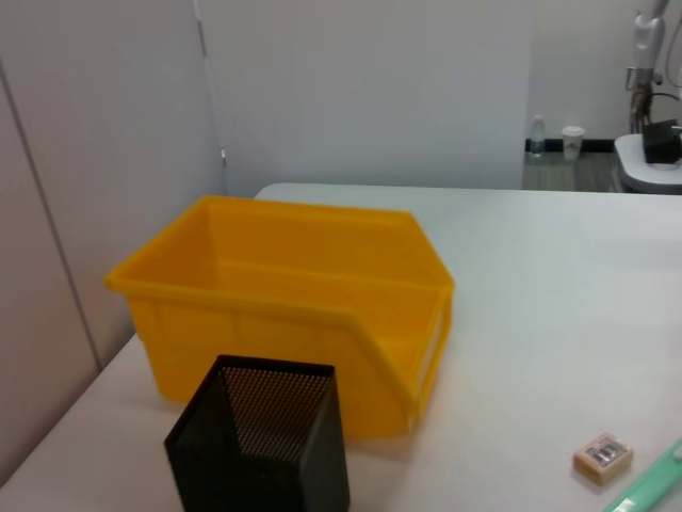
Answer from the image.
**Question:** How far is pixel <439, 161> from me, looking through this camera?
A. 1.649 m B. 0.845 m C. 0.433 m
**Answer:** B

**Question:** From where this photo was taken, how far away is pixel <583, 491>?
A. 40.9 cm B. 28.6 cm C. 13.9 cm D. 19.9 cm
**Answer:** A

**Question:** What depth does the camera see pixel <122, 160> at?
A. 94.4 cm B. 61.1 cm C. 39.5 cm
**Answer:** B

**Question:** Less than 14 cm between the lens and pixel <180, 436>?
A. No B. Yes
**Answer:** A

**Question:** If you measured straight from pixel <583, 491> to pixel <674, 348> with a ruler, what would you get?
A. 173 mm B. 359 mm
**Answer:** A

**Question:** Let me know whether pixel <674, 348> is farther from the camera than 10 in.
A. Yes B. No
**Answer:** A

